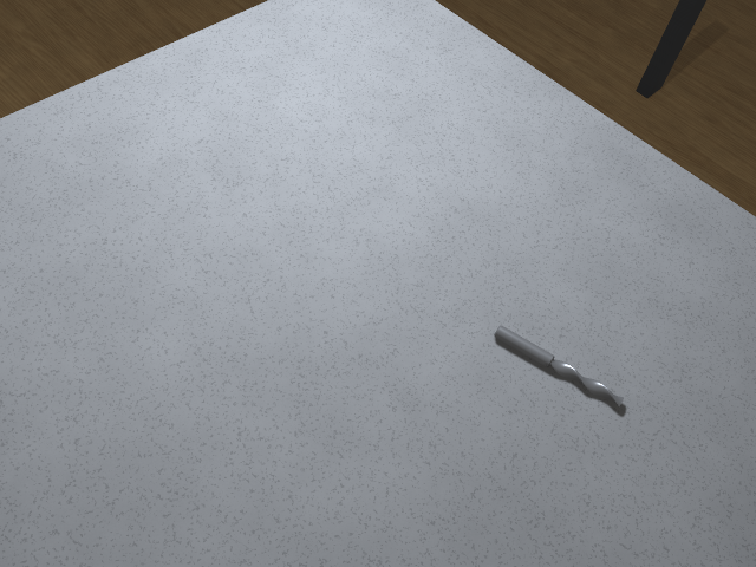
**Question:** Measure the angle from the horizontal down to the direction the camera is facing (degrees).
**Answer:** ~52°.

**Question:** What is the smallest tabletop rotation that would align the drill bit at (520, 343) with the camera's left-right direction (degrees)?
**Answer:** ~32°.

